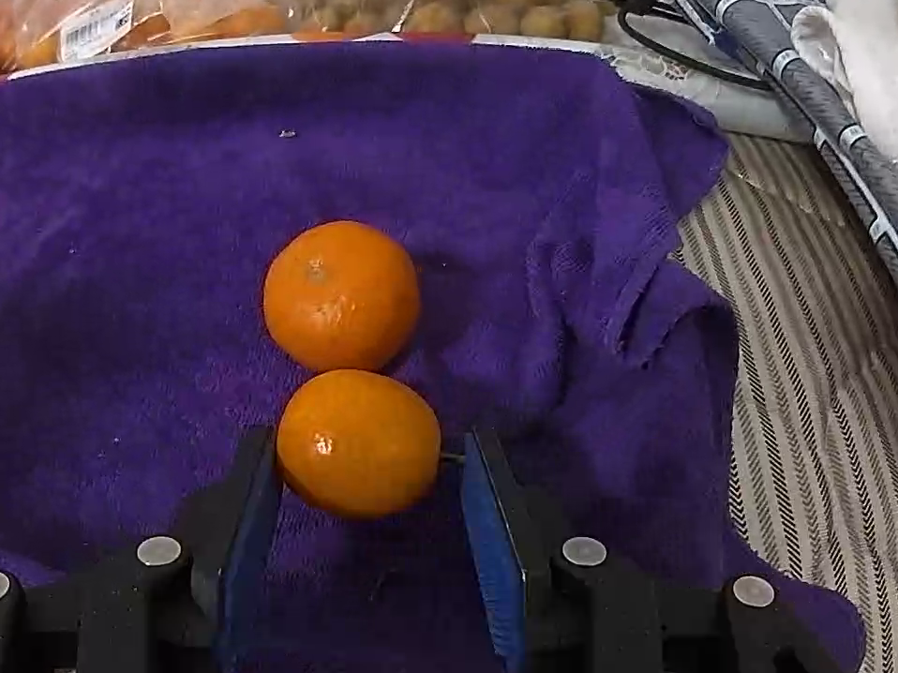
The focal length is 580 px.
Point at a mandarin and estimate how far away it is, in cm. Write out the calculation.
Location: (358, 442)
Opposite edges: (279, 423), (438, 467)
Span in pixels = √((438 - 279)² + (467 - 423)²) = 165 px
True span ≈ 3.2 cm
Distance = focal length · true span / span in pixels = 580 · 3.2 / 165 = 11.2 cm
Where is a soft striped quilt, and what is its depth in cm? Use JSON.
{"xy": [830, 501], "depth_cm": 11.5}
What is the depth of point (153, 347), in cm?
16.5
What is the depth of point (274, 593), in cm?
11.7
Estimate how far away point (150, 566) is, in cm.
7.2
